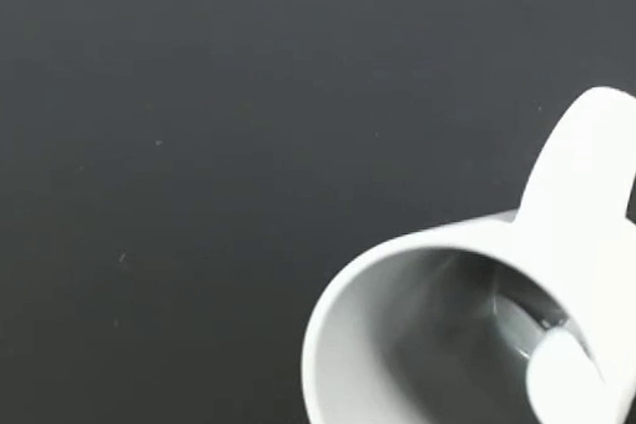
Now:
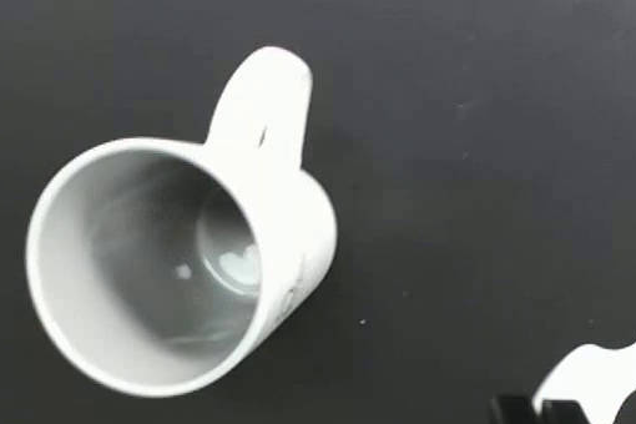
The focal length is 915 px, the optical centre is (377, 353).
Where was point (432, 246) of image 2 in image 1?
out of view
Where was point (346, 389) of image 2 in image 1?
out of view
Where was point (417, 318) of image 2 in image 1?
out of view
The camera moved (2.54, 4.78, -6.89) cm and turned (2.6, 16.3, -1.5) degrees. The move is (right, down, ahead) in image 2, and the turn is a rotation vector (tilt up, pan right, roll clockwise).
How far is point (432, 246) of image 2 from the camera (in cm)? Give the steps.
Match in image 1: out of view, so can't triangulate
Depth by eye ≈ 40.7 cm
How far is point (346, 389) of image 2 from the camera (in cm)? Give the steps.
Match in image 1: out of view, so can't triangulate
Depth by eye ≈ 43.0 cm
